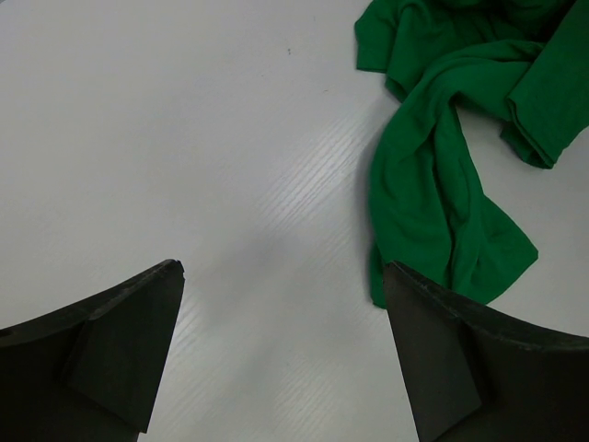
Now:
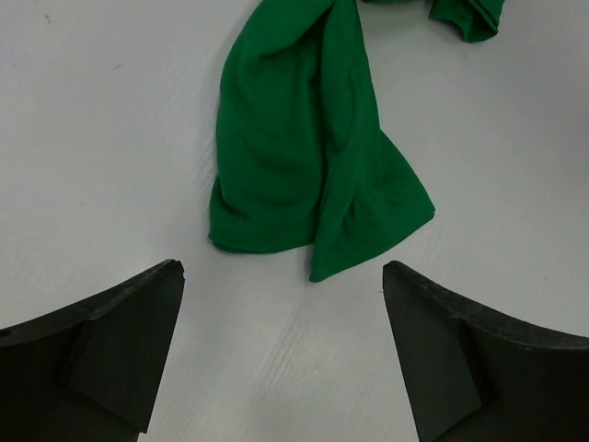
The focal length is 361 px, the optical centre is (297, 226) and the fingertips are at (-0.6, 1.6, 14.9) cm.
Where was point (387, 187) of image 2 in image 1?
[497, 239]
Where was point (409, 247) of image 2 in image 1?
[523, 285]
